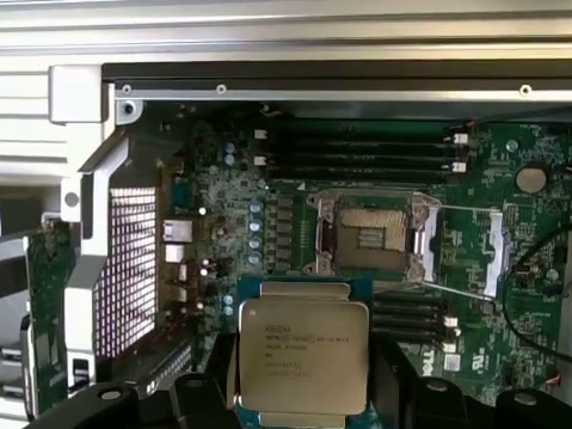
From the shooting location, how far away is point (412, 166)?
0.362m

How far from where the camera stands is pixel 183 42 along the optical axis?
40.1 centimetres

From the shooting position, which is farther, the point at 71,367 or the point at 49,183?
the point at 49,183

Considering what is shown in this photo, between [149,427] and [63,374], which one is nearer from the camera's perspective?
[149,427]

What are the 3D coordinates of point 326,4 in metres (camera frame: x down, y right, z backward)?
(-0.170, 0.033, -0.384)

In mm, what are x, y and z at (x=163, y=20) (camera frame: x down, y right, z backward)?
(-167, -106, -403)

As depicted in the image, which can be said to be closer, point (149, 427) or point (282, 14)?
point (149, 427)

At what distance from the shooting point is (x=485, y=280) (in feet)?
1.189

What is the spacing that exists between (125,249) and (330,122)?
182 millimetres

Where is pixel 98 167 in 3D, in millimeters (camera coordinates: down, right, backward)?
(-26, -104, -257)

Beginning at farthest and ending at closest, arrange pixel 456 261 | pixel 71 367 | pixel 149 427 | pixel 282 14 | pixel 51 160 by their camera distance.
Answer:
pixel 51 160, pixel 282 14, pixel 456 261, pixel 71 367, pixel 149 427

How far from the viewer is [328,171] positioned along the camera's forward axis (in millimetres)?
373

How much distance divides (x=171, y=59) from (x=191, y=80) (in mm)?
193

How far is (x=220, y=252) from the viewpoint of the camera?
392mm

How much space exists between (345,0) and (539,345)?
11.99 inches

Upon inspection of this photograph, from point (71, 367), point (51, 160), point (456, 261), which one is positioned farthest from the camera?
point (51, 160)

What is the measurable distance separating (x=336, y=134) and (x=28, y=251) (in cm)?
25.1

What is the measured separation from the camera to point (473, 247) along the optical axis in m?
0.362

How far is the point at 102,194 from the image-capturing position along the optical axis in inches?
10.17

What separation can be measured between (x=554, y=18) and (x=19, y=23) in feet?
1.486

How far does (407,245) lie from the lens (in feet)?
1.195

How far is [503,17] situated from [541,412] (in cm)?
34.9

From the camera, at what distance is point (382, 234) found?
36.9 centimetres
